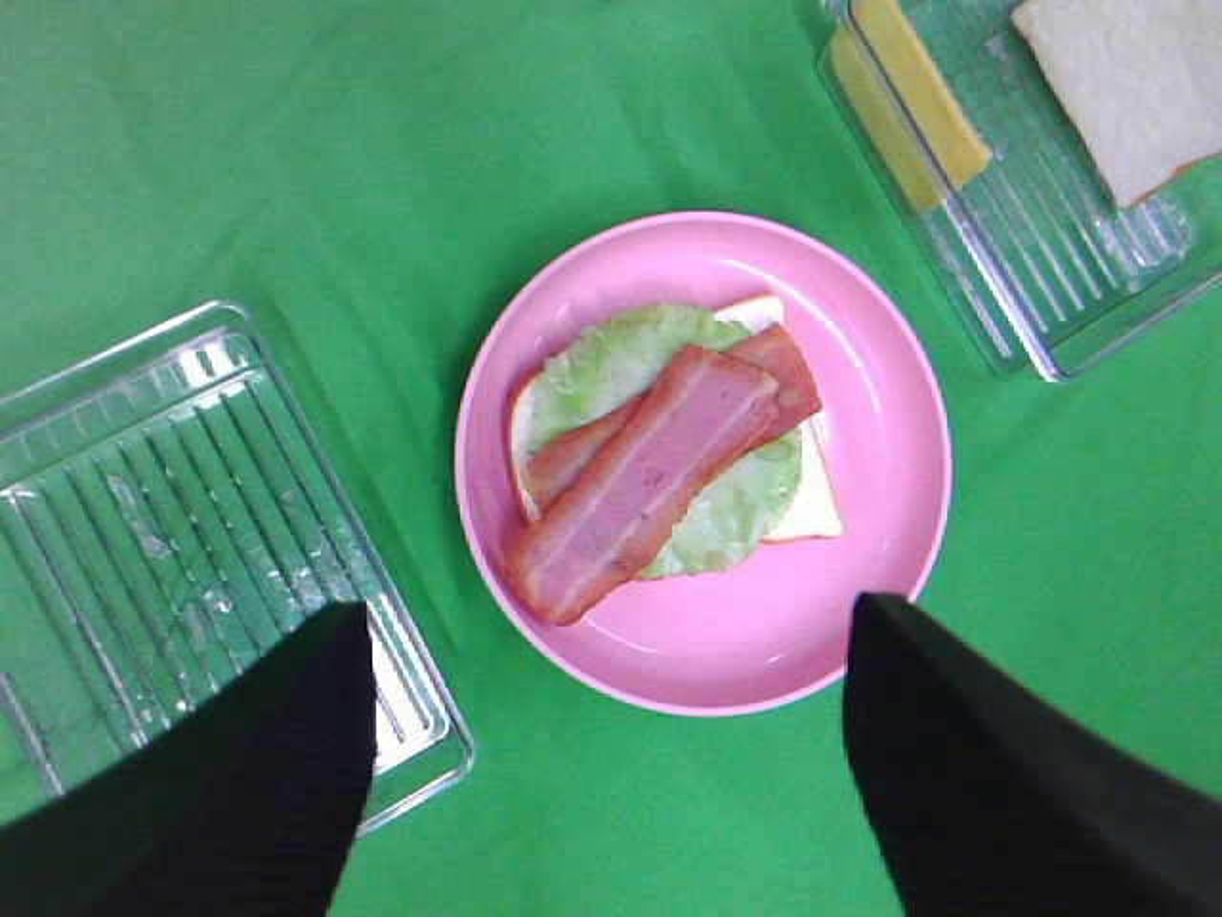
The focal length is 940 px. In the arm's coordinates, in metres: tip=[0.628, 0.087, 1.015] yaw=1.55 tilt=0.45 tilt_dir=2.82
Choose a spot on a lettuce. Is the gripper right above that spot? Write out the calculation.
Lettuce: pixel (617, 358)
Where the gripper would land: (500, 536)
Offset right in the picture: about 0.046 m
Offset up in the picture: about 0.074 m
Picture right, in the arm's axes = (cos(yaw), sin(yaw)) = (cos(1.55), sin(1.55)) = (0.021, 1.000)
Picture up, in the arm's axes = (-sin(yaw), cos(yaw)) = (-1.000, 0.021)
Move = offset right * picture right + offset up * picture up = 0.046 * (0.021, 1.000) + 0.074 * (-1.000, 0.021) = (-0.073, 0.048) m
Goal = tip + move = (0.628, 0.087) + (-0.073, 0.048) = (0.555, 0.135) m
Length of the move = sqrt((-0.073)^2 + 0.048^2) = 0.087 m
Lined up (within 0.02 m)? 0.087 >= 0.02, so no
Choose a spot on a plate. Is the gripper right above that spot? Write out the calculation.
Plate: pixel (749, 639)
Where the gripper would land: (500, 536)
Offset right in the picture: about 0.110 m
Offset up in the picture: about -0.044 m
Picture right, in the arm's axes = (cos(yaw), sin(yaw)) = (cos(1.55), sin(1.55)) = (0.021, 1.000)
Picture up, in the arm's axes = (-sin(yaw), cos(yaw)) = (-1.000, 0.021)
Move = offset right * picture right + offset up * picture up = 0.110 * (0.021, 1.000) + (-0.044) * (-1.000, 0.021) = (0.046, 0.109) m
Goal = tip + move = (0.628, 0.087) + (0.046, 0.109) = (0.674, 0.196) m
Length of the move = sqrt(0.046^2 + 0.109^2) = 0.118 m
Lined up (within 0.02 m)? 0.118 >= 0.02, so no
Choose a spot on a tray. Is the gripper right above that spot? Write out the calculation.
Tray: pixel (180, 524)
Where the gripper would land: (500, 536)
Offset right in the picture: about -0.128 m
Offset up in the picture: about 0.004 m
Picture right, in the arm's axes = (cos(yaw), sin(yaw)) = (cos(1.55), sin(1.55)) = (0.021, 1.000)
Picture up, in the arm's axes = (-sin(yaw), cos(yaw)) = (-1.000, 0.021)
Move = offset right * picture right + offset up * picture up = -0.128 * (0.021, 1.000) + 0.004 * (-1.000, 0.021) = (-0.007, -0.128) m
Goal = tip + move = (0.628, 0.087) + (-0.007, -0.128) = (0.621, -0.041) m
Length of the move = sqrt((-0.007)^2 + (-0.128)^2) = 0.128 m
Lined up (within 0.02 m)? 0.128 >= 0.02, so no
